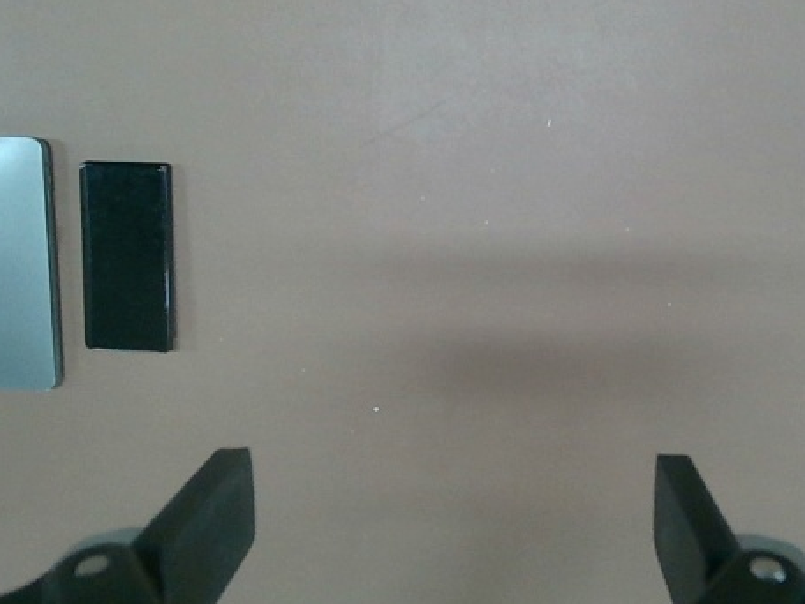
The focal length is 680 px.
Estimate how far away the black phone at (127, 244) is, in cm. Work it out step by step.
True size ~ 15.6 cm
Edge pixels: (127, 162), (127, 349)
Apparent size = 349 - 162 = 187 px
Distance from the camera = focal length * true size / apparent size = 680 * 15.6 / 187 = 56.7 cm
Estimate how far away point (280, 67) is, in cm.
54.1
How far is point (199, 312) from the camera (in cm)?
56.7
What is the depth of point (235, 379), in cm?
57.3
